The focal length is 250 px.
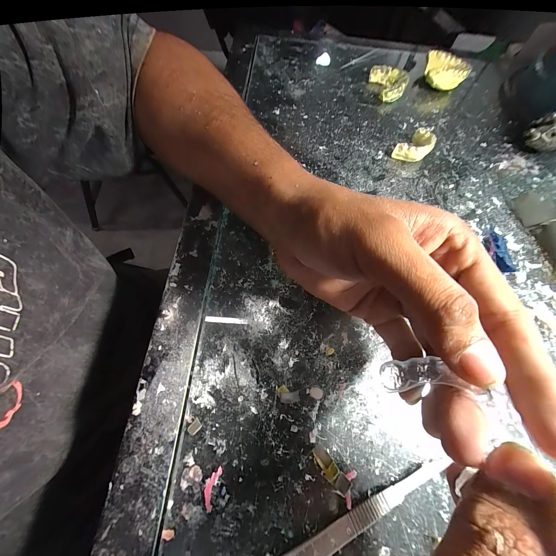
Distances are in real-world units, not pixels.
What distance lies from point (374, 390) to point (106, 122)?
11.24 inches

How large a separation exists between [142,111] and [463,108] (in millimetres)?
387

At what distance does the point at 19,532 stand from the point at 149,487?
0.13 m

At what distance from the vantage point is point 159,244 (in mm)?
1035

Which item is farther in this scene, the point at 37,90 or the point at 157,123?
the point at 157,123

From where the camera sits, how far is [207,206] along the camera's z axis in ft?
0.75

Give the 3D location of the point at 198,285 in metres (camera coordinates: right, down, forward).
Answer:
(-0.063, 0.006, 0.195)

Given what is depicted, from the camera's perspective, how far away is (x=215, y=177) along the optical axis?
188 millimetres

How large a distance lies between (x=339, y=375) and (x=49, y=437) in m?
0.23

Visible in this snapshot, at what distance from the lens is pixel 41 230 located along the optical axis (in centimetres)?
18.8

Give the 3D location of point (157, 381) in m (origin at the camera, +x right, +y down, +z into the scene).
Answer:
(-0.080, 0.069, 0.164)

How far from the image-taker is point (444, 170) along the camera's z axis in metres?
0.27

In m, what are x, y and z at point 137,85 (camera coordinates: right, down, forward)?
(-0.119, -0.162, 0.208)

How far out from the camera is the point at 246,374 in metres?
0.17

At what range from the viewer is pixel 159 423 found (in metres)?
0.15

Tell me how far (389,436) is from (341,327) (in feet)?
0.24

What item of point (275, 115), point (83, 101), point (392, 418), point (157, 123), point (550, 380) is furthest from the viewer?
point (275, 115)

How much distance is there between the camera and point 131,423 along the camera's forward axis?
0.15m

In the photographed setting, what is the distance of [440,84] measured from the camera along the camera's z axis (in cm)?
32.7

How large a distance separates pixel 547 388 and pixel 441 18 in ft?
2.22

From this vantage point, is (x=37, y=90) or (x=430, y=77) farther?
(x=430, y=77)

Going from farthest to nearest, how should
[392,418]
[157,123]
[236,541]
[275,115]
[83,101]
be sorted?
[275,115]
[157,123]
[83,101]
[392,418]
[236,541]
